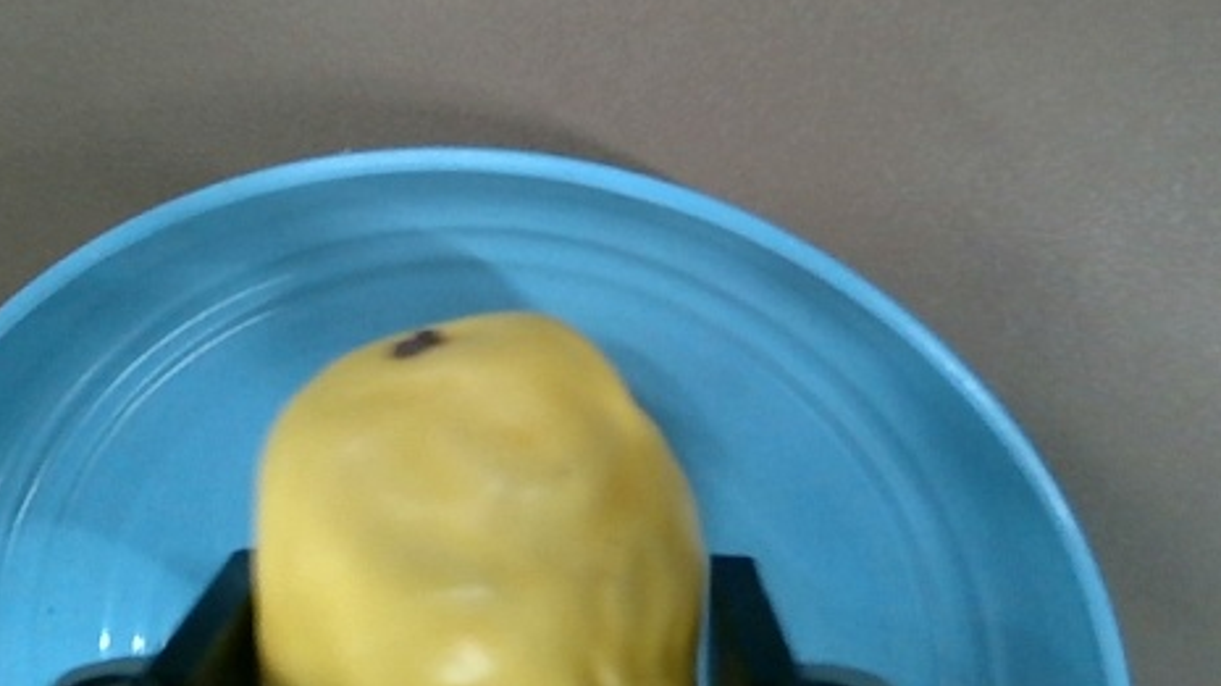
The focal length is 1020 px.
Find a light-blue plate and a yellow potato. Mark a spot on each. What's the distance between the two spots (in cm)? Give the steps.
Light-blue plate: at (904, 440), depth ≈ 15.6 cm
Yellow potato: at (468, 566), depth ≈ 12.2 cm
Gap in the image plane ≈ 6.4 cm
Depth gap = 15.6 − 12.2 = 3.4 cm
Total distance = √(gap in the image plane² + depth gap²) = √(6.4² + 3.4²) = 7.2 cm
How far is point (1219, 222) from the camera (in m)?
0.162
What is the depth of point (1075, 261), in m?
0.164
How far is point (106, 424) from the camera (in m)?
0.161
